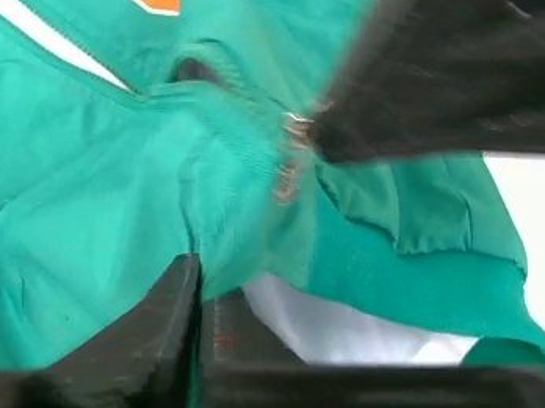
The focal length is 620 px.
* **the point at x=345, y=318 distance to camera (centimetres):** 32.6
* **Euclidean distance the point at x=345, y=318 to the point at x=443, y=5 (centimetres):** 23.9
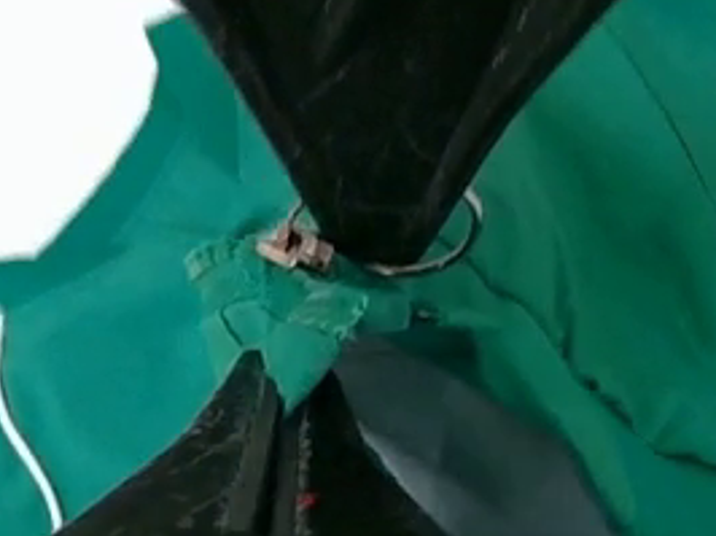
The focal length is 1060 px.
* **the point at x=542, y=101 distance to camera (centimetres):** 34.4
* **Euclidean distance the point at x=240, y=71 to the point at x=542, y=101 (centimetres):** 23.3
